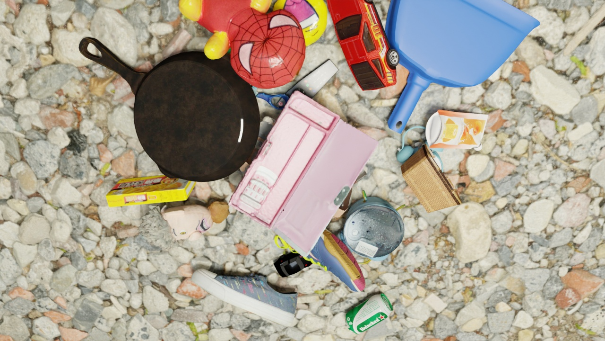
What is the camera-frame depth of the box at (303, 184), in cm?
74.1
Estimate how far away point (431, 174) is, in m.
0.744
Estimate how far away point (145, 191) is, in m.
0.818
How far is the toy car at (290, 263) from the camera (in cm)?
90.6
